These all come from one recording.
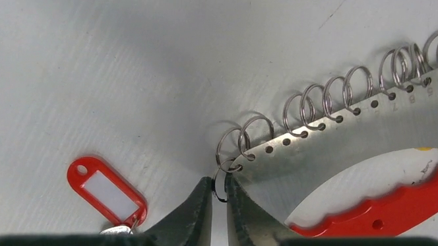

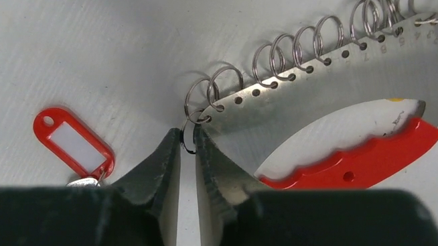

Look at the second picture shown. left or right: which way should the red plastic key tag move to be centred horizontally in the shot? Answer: right
